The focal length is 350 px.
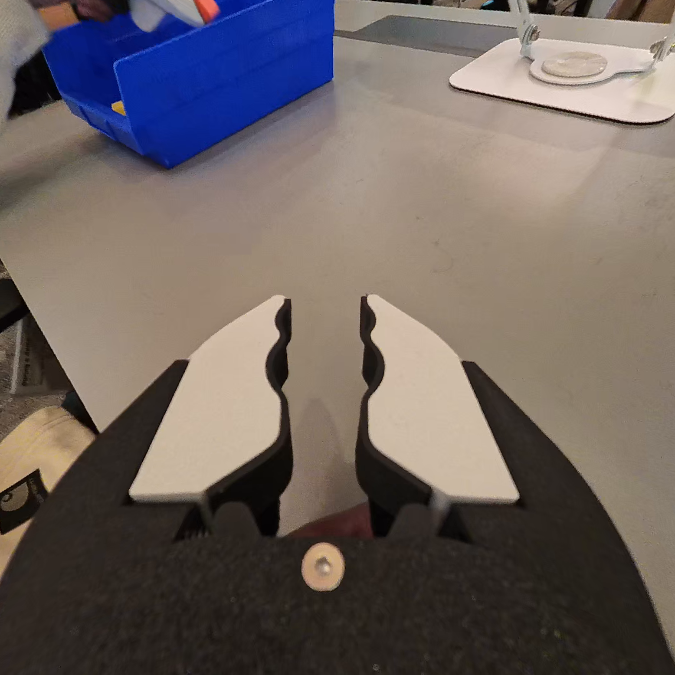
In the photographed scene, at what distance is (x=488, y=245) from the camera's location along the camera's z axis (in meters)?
0.256

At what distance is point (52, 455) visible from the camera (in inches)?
11.19

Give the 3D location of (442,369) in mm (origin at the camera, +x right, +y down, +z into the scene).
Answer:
(27, 8, 92)

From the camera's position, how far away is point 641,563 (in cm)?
14.6

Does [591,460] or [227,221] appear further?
[227,221]

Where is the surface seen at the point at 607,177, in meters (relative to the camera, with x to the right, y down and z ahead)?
(0.218, -0.131, 0.285)

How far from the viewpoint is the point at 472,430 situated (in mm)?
76

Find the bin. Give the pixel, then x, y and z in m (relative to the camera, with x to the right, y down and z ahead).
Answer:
[226,89], at (-0.121, -0.271, 0.367)

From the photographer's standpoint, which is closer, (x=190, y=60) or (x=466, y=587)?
(x=466, y=587)

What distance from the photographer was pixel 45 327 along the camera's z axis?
25.7 centimetres

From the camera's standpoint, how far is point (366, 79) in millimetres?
453

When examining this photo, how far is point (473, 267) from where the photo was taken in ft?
0.809

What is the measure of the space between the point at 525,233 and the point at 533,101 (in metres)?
0.209

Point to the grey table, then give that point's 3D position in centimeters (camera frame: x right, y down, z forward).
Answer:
(497,224), at (12.2, -8.7, 26.8)

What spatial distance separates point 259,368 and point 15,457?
32.8 cm

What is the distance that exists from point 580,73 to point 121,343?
51.8cm

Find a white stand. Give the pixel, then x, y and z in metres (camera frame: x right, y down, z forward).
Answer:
(578,84), at (0.256, -0.270, 0.369)

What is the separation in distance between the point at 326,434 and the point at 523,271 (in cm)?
17.2

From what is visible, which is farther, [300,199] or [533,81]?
[533,81]

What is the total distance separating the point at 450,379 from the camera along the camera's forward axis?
3.50 inches
